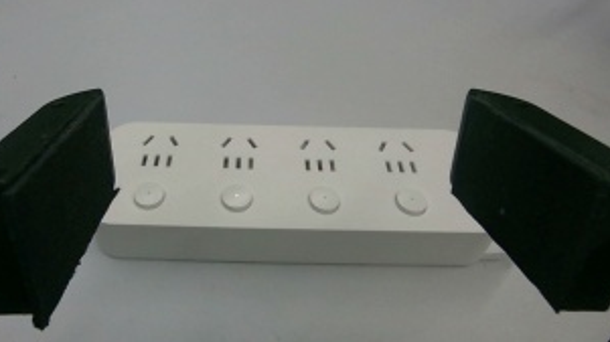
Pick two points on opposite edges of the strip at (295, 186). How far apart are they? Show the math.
Physical size ~ 7.3 cm
Edge pixels: (294, 263), (297, 127)
Apparent size = sqrt((297 - 294)**2 + (263 - 127)**2) = 136 px
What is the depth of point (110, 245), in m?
0.212
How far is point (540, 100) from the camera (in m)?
0.312
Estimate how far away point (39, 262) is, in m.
0.073
